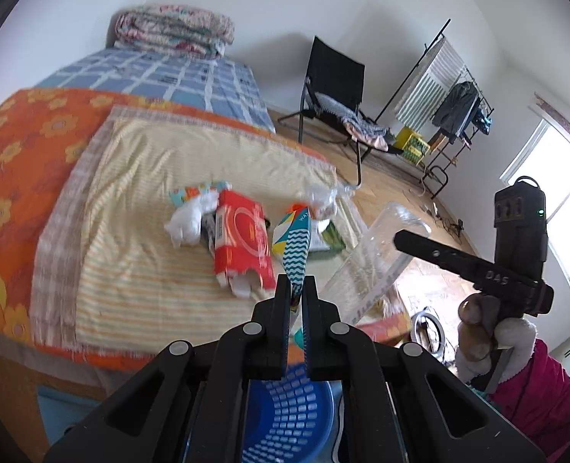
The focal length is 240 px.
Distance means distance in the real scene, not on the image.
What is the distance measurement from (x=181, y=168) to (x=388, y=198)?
1.689 m

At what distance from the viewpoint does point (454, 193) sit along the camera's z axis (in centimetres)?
237.7

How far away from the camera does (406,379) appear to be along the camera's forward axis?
54 mm

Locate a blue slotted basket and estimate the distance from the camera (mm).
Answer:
(290, 417), 348 mm

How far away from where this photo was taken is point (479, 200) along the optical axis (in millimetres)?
2083

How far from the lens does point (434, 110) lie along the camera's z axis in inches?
66.47

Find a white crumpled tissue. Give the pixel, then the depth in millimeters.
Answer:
[186,222], 283 millimeters

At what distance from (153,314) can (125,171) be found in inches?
9.27

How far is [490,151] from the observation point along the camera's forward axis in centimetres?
188.6

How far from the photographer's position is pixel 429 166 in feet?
7.975

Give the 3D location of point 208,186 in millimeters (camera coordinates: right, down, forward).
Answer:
(-128, -75, 377)

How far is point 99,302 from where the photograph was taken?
0.634ft

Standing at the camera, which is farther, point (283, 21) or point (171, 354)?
point (283, 21)

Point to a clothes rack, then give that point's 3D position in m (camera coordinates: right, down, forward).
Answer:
(427, 49), at (1.171, -1.501, 1.242)

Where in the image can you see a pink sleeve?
[542, 383]

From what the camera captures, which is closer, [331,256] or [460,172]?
[331,256]

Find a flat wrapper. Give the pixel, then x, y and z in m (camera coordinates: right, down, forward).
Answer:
(294,245), at (0.004, 0.007, 0.118)

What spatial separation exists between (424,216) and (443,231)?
30.9cm

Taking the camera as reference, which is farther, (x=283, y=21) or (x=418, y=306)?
(x=283, y=21)

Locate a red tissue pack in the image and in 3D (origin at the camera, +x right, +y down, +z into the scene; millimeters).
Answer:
(242, 241), at (-57, 13, 310)

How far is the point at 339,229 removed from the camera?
51.2cm

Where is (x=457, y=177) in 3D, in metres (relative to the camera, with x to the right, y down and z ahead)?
(2.142, -0.656, 2.320)

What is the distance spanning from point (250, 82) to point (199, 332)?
129.7 centimetres
